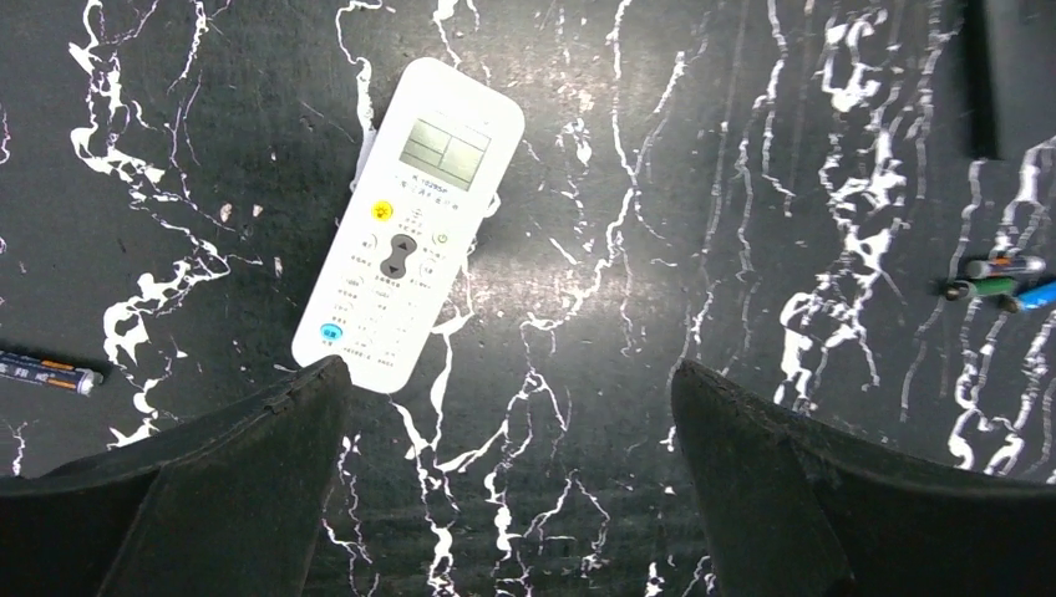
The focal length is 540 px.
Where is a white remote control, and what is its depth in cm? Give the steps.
Pixel: (452, 127)
Opposite edges: (349, 204), (464, 256)
Apparent span = √((464 - 349)² + (256 - 204)²) = 126 px
Physical span ≈ 4.8 cm
Distance = focal length · physical span / apparent span = 540 · 4.8 / 126 = 20.6 cm
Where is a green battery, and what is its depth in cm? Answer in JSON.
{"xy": [991, 286], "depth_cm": 30.4}
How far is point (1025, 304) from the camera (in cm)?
31.4
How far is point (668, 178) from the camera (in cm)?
25.0
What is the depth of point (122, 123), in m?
0.197
